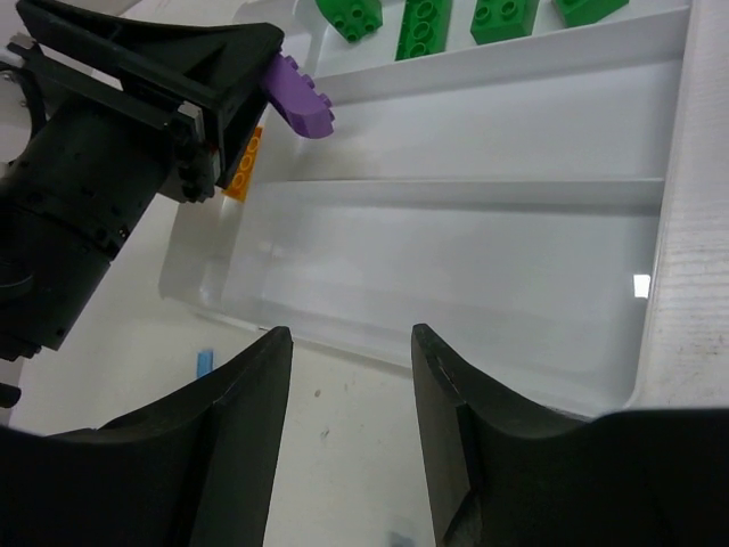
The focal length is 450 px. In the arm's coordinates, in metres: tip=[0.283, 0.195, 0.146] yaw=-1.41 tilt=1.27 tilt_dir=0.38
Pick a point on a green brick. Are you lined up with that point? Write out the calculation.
Green brick: at (355, 19)
Going straight down, the gripper lands at: (489, 370)
Error right in the picture ≈ -0.063 m
Error up in the picture ≈ 0.257 m
Picture right, in the arm's axes = (cos(yaw), sin(yaw)) = (cos(-1.41), sin(-1.41)) = (0.160, -0.987)
Picture up, in the arm's axes = (-sin(yaw), cos(yaw)) = (0.987, 0.160)
Move = error right × picture right + error up × picture up = -0.063 × (0.160, -0.987) + 0.257 × (0.987, 0.160) = (0.244, 0.103) m
Target = tip + move = (0.283, 0.195) + (0.244, 0.103) = (0.527, 0.298) m
Distance to move = √(0.244² + 0.103²) = 0.265 m
Lined up (within 0.02 m)? 0.265 ≥ 0.02, so no
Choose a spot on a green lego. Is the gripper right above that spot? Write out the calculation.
Green lego: at (424, 31)
Going straight down, the gripper lands at: (489, 370)
Error right in the picture ≈ -0.015 m
Error up in the picture ≈ 0.227 m
Picture right, in the arm's axes = (cos(yaw), sin(yaw)) = (cos(-1.41), sin(-1.41)) = (0.160, -0.987)
Picture up, in the arm's axes = (-sin(yaw), cos(yaw)) = (0.987, 0.160)
Move = error right × picture right + error up × picture up = -0.015 × (0.160, -0.987) + 0.227 × (0.987, 0.160) = (0.222, 0.051) m
Target = tip + move = (0.283, 0.195) + (0.222, 0.051) = (0.505, 0.246) m
Distance to move = √(0.222² + 0.051²) = 0.228 m
Lined up (within 0.02 m)? 0.228 ≥ 0.02, so no
